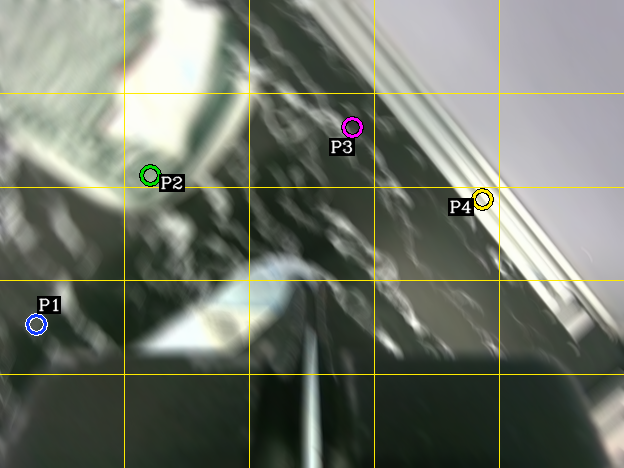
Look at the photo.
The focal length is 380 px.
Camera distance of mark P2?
Mark P2 lies at roughly 35.3 cm from the camera.
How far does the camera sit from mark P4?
Mark P4 lies at roughly 39.8 cm from the camera.
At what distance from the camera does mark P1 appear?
The depth at mark P1 is 36.5 cm.
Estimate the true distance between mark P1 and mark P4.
The real-world distance between mark P1 and mark P4 is approximately 46.2 cm.
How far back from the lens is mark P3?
The depth of mark P3 is 40.4 cm.
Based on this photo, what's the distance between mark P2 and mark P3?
The straight-line distance between mark P2 and mark P3 is 20.7 cm.
